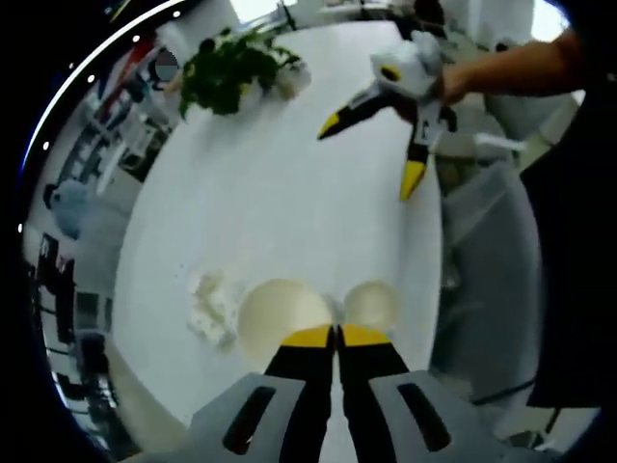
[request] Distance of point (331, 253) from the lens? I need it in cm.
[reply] 36.4cm.
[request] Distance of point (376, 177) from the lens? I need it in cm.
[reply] 39.6cm.
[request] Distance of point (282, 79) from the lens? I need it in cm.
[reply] 50.0cm.
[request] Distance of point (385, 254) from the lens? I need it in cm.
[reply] 34.3cm.
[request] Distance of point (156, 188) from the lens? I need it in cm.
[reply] 60.8cm.
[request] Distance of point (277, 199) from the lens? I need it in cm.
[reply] 42.9cm.
